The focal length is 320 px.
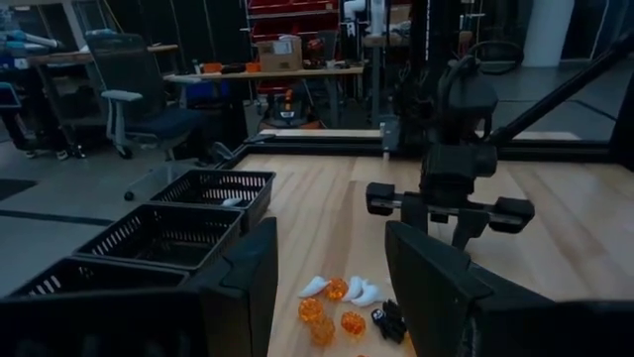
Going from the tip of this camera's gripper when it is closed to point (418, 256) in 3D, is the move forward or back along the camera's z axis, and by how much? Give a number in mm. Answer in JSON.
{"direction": "back", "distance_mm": 26}

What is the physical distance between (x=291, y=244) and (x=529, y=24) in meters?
5.376

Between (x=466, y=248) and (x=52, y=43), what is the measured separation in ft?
14.780

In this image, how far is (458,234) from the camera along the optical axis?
0.349 metres

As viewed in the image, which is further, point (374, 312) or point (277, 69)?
point (277, 69)

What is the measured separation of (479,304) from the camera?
0.060 m

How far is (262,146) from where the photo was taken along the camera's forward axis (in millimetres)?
710

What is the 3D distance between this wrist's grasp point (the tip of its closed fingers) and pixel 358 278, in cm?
24.4

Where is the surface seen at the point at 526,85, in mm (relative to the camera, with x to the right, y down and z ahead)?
(2559, -1180, 3923)

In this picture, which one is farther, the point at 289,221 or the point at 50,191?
the point at 50,191

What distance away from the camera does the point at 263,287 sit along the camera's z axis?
0.078 m

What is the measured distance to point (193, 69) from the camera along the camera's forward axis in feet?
9.678

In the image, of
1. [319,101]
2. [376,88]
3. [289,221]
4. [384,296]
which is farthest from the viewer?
[319,101]

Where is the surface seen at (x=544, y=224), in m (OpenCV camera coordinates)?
(0.292, 0.056, 0.412)

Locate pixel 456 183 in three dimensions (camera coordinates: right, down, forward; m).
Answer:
(0.149, 0.003, 0.348)

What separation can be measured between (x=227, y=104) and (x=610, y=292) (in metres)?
2.890

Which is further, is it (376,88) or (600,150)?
(376,88)

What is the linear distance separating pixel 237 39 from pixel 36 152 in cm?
267.4

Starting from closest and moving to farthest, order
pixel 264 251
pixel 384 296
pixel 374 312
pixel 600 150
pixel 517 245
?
pixel 264 251
pixel 374 312
pixel 384 296
pixel 517 245
pixel 600 150

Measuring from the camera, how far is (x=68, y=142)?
3302mm

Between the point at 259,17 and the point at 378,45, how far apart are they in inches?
80.04

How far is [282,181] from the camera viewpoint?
57.7cm

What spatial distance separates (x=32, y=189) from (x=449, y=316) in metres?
3.558

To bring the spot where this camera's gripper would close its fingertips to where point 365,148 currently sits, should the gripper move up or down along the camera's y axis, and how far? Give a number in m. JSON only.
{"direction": "up", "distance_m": 0.087}

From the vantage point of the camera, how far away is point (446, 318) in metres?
0.071

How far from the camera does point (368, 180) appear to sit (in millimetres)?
558

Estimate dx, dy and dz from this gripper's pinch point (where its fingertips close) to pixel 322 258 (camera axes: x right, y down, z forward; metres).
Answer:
(-0.006, 0.072, 0.273)
